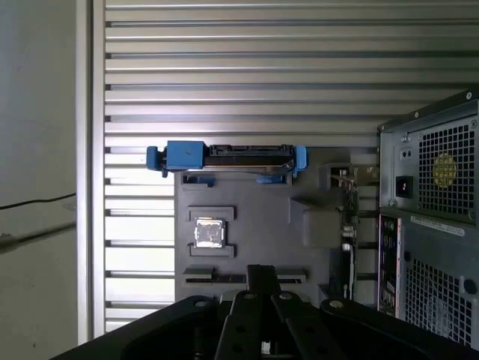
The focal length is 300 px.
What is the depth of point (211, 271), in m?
0.356
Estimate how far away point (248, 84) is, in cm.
37.0
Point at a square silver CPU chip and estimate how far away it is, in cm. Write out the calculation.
Position in the image: (210, 229)
Edge pixels: (194, 233), (224, 233)
Size in the image = 224 - 194 = 30 px
Real size ≈ 3.5 cm
Distance from the camera = focal length · real size / size in the image = 300 · 3.5 / 30 = 35.0 cm
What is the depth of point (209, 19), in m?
0.369
